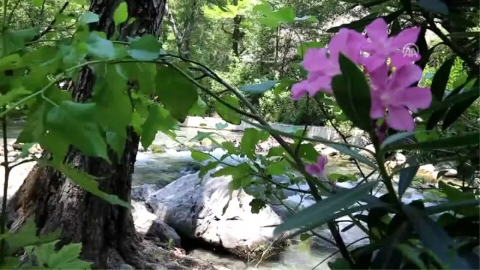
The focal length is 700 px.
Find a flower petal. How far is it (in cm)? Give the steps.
Location: (346, 45)
Edges: (329, 51), (365, 37)
Size in pixels = √((365 − 329)² + (51 − 37)²) = 39 px
True size ≈ 2.8 cm
Depth = focal length × true size / size in pixels = 700 × 2.8 / 39 = 50.3 cm
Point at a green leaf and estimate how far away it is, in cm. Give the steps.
Location: (325, 209)
Edges: (275, 233), (378, 182)
Size in pixels = √((378 − 275)² + (233 − 182)²) = 115 px
True size ≈ 8.5 cm
Depth = focal length × true size / size in pixels = 700 × 8.5 / 115 = 51.7 cm
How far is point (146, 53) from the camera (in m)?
0.679
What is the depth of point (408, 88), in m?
0.513
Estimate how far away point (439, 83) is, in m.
0.749
